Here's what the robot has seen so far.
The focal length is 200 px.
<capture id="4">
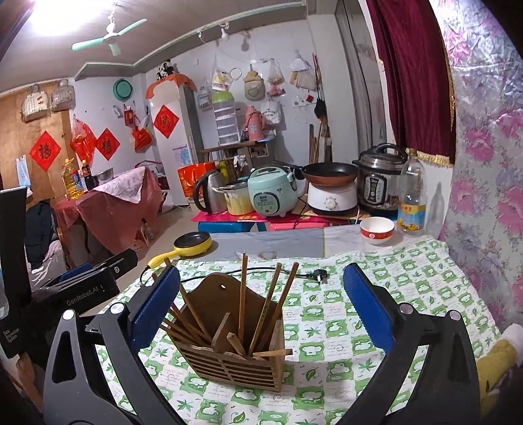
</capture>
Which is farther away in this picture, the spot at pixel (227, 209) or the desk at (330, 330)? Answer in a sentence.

That would be the spot at pixel (227, 209).

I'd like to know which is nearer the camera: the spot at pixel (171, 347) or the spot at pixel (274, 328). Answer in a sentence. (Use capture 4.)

The spot at pixel (274, 328) is closest.

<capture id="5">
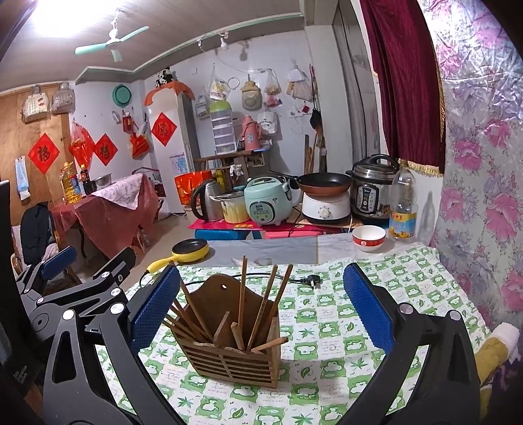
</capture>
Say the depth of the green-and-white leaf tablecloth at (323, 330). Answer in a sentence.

I'd say 33.6cm.

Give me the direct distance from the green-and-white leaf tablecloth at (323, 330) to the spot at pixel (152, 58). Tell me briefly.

Estimated: 304.3cm.

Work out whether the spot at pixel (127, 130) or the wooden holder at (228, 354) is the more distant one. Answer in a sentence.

The spot at pixel (127, 130) is the farther one.

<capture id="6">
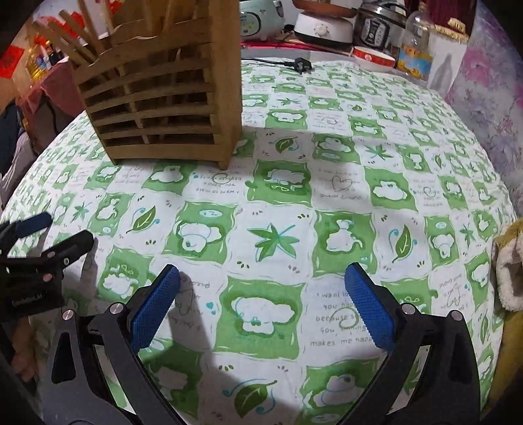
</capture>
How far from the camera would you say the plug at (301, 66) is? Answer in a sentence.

That's 30.5cm.

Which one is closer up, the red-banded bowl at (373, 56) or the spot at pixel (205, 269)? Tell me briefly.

Should be the spot at pixel (205, 269).

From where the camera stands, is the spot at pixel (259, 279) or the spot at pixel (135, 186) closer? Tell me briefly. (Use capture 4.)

The spot at pixel (259, 279), by the look of it.

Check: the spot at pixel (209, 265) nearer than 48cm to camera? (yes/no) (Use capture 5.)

No

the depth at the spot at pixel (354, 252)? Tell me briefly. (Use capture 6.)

Close to 11.3cm.

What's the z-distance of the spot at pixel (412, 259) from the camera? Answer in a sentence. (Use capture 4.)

The depth is 43.1cm.

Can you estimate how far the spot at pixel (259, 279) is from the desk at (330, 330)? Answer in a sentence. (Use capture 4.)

They're about 24.2cm apart.

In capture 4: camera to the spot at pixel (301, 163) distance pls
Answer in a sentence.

It's roughly 237.1cm from the lens.

